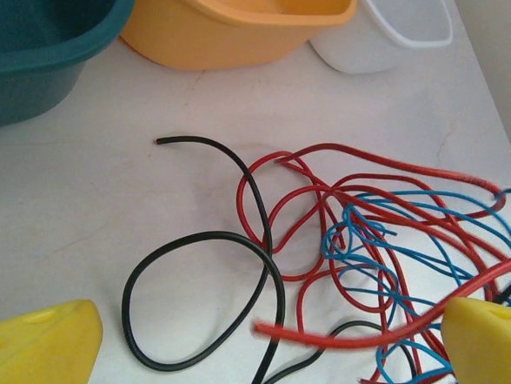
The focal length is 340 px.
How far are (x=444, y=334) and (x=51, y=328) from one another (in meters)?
0.099

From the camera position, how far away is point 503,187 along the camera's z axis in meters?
0.467

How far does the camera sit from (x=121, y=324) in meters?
0.148

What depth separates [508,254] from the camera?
1.339 feet

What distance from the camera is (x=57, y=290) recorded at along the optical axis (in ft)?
0.455

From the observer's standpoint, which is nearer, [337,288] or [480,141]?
[337,288]

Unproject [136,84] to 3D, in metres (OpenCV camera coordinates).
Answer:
(-0.064, -0.057, 0.184)

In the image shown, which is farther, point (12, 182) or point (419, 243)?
point (419, 243)

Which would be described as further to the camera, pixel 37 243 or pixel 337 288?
pixel 337 288

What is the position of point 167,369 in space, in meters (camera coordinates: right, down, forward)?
(-0.039, 0.078, 0.152)

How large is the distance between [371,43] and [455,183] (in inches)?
8.36

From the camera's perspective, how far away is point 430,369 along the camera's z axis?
0.258 metres

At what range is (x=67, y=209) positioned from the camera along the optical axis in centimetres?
14.9

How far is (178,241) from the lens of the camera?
0.166 m

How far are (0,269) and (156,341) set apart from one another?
0.225 feet

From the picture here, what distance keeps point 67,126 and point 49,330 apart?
11.0 cm

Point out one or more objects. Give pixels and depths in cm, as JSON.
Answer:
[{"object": "white bin", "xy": [394, 32], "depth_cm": 24.1}]

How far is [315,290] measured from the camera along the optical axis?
0.216 m
